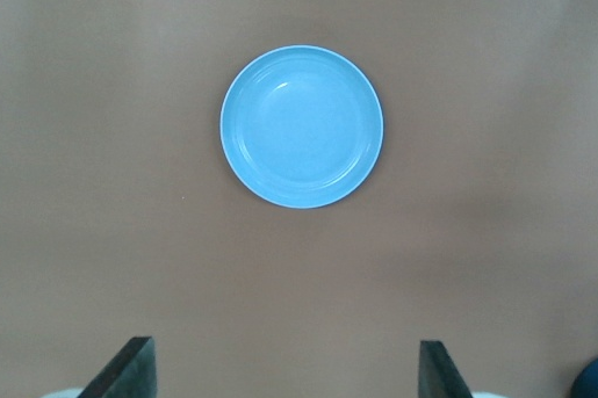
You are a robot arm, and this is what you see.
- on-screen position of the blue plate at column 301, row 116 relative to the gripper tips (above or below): above
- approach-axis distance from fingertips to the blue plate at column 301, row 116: 41.2 centimeters
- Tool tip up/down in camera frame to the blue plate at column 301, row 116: up
